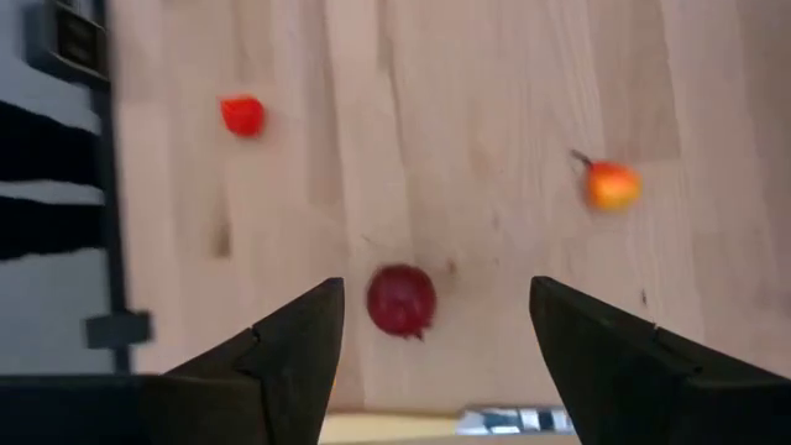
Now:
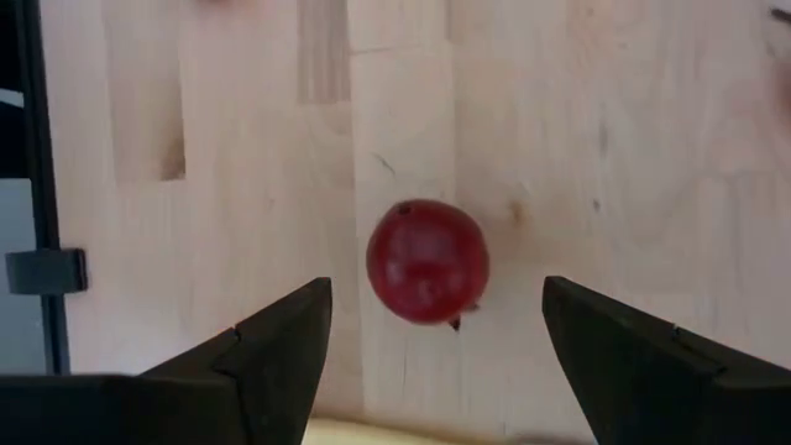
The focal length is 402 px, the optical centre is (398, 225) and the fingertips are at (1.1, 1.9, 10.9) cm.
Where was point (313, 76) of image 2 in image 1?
[319, 186]
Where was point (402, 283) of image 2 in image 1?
[387, 311]
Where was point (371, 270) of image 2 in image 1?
[368, 305]
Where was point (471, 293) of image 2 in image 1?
[428, 316]
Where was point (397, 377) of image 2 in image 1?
[384, 377]
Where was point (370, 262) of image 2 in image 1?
[368, 301]
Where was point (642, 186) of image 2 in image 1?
[520, 249]
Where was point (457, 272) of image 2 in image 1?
[419, 304]
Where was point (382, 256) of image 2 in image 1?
[375, 297]
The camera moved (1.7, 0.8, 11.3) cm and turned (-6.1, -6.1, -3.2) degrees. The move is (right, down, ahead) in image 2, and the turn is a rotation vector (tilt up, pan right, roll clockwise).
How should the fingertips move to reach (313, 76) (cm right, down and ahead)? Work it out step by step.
In image 1: (319, 186)
Lens distortion: small
With the camera's turn undone = (319, 186) rotated by (6.1, 6.1, 3.2) degrees = (365, 140)
Shift in y = 140 - 76 = 64 px
Pixels from centre = 140 - 225 = -85 px
Depth = (focal length × move down - pixels from centre × move ahead) / shift = (402 × 0.8 - (-85) × 11.3) / 64 = (321.6 - (-960.5)) / 64 = 1282.1 / 64 = 20.0 cm
Right of the camera = (x - centre x) × depth / focal length = (313 - 398) × 20.0 / 402 = -4.2 cm
Down from the camera = (y - centre y) × depth / focal length = (76 - 225) × 20.0 / 402 = -7.4 cm
Offset = (right, down, depth) - fingertips = (-4.2, -7.4, 20.0) - (1.1, 1.9, 10.9) = (-5.3, -9.3, 9.1) cm
Between the fingers? no
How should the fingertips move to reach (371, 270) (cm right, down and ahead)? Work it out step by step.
In image 1: (368, 305)
Lens distortion: small
With the camera's turn undone = (368, 305) rotated by (6.1, 6.1, 3.2) degrees = (408, 261)
Shift in x = 408 - 371 = 37 px
Pixels from centre = 408 - 398 = 10 px
Depth = (focal length × move right - pixels from centre × move ahead) / shift = (402 × 1.7 - 10 × 11.3) / 37 = (683.4 - 113) / 37 = 570.4 / 37 = 15.4 cm
Right of the camera = (x - centre x) × depth / focal length = (371 - 398) × 15.4 / 402 = -1.0 cm
Down from the camera = (y - centre y) × depth / focal length = (270 - 225) × 15.4 / 402 = 1.7 cm
Offset = (right, down, depth) - fingertips = (-1.0, 1.7, 15.4) - (1.1, 1.9, 10.9) = (-2.1, -0.2, 4.5) cm
Between the fingers? no
